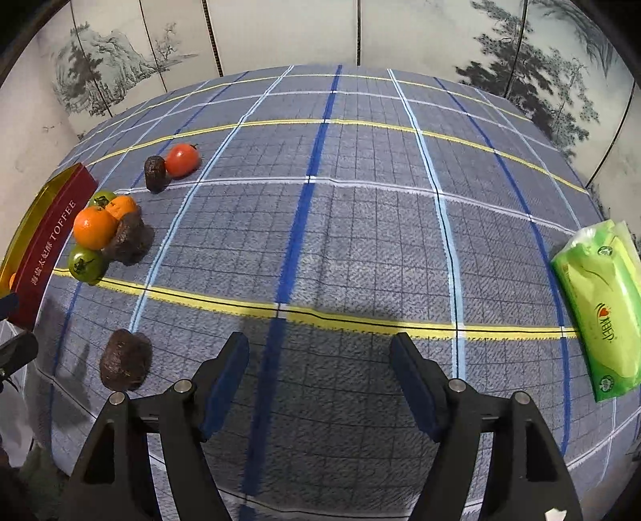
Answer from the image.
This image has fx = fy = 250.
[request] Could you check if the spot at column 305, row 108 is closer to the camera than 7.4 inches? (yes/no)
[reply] no
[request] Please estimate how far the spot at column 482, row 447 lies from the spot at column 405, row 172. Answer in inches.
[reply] 8.2 inches
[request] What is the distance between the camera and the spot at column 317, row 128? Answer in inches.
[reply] 9.0 inches
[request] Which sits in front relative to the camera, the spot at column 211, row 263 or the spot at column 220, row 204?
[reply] the spot at column 211, row 263
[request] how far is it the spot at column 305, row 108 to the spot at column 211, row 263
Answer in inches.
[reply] 9.2 inches
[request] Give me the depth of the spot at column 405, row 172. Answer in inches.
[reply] 7.4 inches
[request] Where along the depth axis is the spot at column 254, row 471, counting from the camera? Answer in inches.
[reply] 3.6 inches
